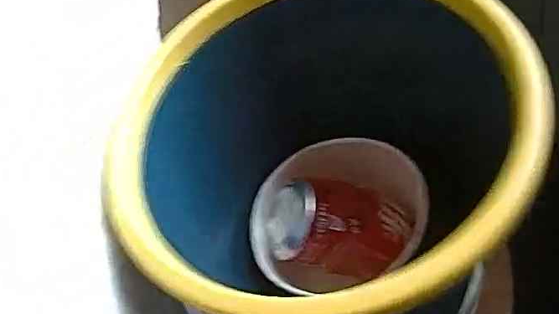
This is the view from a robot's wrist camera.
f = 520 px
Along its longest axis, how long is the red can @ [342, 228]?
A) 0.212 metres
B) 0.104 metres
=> B
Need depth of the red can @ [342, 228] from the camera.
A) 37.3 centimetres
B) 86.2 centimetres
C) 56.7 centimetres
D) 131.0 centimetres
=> A
